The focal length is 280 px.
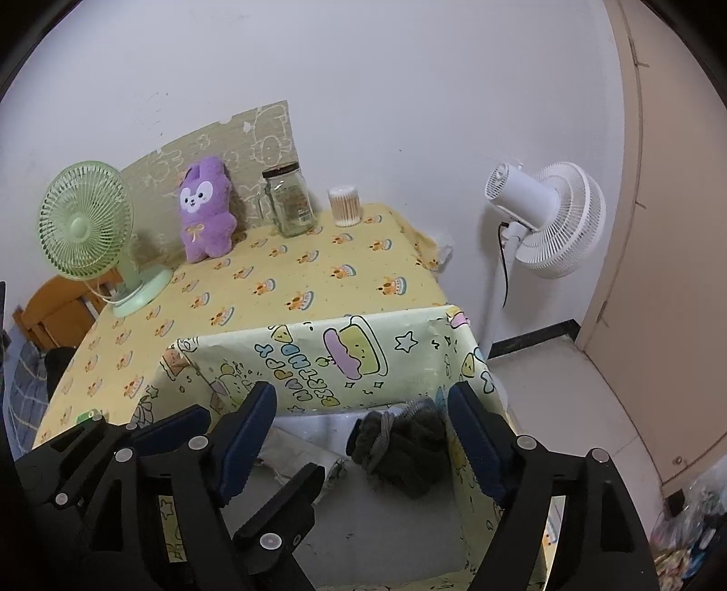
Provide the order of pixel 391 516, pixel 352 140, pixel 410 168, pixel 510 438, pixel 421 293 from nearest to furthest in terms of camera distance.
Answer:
pixel 510 438, pixel 391 516, pixel 421 293, pixel 352 140, pixel 410 168

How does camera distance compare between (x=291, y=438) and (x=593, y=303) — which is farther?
(x=593, y=303)

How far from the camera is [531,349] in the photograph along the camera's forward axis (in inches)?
42.72

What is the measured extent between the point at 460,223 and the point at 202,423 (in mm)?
716

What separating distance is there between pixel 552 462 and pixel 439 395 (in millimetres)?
112

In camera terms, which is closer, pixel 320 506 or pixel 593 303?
pixel 320 506

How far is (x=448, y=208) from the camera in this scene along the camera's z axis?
65.1 cm

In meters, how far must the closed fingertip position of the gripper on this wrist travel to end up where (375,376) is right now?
0.045

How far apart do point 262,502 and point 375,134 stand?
2.119ft

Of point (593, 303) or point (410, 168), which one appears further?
point (593, 303)

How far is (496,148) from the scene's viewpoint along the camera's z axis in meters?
0.553

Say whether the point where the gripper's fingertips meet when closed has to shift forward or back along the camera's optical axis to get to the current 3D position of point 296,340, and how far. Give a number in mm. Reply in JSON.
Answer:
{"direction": "forward", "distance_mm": 32}

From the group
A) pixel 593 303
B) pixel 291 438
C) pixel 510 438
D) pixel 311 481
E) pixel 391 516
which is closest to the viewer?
pixel 510 438

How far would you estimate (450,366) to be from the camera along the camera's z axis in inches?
5.95

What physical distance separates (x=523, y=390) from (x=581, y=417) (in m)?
0.288

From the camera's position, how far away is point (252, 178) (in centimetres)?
54.2

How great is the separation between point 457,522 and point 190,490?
0.501 ft

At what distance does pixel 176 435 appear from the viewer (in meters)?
0.111

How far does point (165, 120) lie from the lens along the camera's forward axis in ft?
1.310

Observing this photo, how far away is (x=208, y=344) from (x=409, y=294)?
0.230 meters

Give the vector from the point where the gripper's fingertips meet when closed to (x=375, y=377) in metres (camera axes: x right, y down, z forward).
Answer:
(0.008, 0.004, 0.045)

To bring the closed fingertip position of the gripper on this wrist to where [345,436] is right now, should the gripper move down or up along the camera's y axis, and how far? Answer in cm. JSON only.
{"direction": "down", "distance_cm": 5.2}

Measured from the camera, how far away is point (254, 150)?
0.504 metres

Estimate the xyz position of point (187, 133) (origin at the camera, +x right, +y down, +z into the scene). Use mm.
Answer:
(-388, -401, 438)

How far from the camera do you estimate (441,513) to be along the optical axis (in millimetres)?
136

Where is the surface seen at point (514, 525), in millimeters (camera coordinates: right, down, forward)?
(34, 47, 41)

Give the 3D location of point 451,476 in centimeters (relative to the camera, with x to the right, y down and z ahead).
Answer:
(5.7, 10.2, 14.9)
